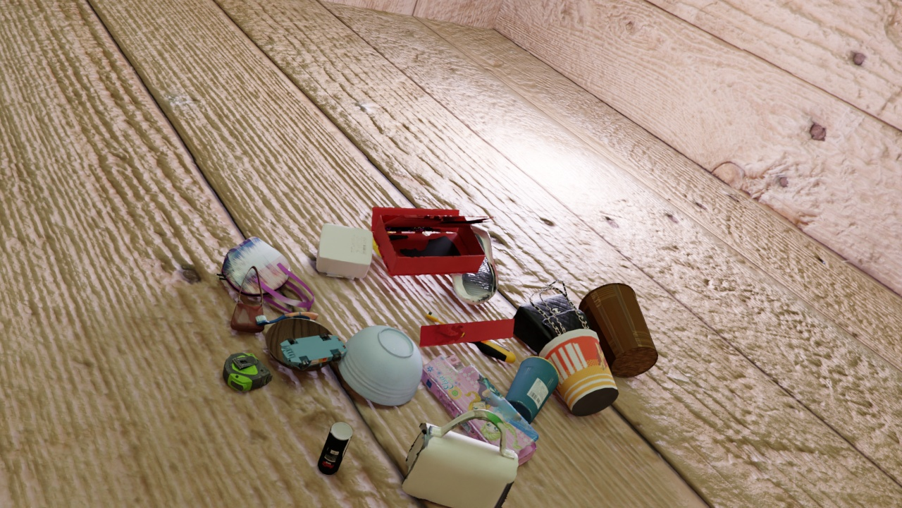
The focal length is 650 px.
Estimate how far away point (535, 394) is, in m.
1.117
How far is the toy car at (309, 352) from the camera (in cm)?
103.6
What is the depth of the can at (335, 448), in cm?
90.8
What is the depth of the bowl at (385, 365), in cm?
108.7
